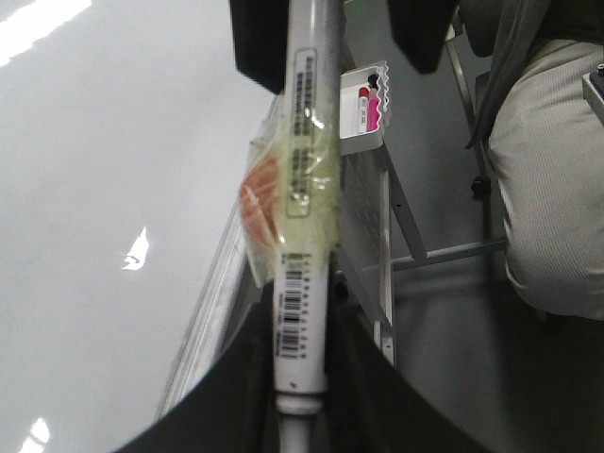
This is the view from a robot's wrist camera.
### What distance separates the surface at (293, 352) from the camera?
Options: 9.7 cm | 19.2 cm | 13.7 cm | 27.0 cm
9.7 cm

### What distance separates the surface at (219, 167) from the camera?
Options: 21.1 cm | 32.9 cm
32.9 cm

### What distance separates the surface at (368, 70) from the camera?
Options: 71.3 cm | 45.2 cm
71.3 cm

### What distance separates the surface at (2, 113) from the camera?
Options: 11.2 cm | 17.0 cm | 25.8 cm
25.8 cm

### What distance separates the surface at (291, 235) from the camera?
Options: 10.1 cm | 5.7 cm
10.1 cm

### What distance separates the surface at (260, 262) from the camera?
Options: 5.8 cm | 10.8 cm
10.8 cm

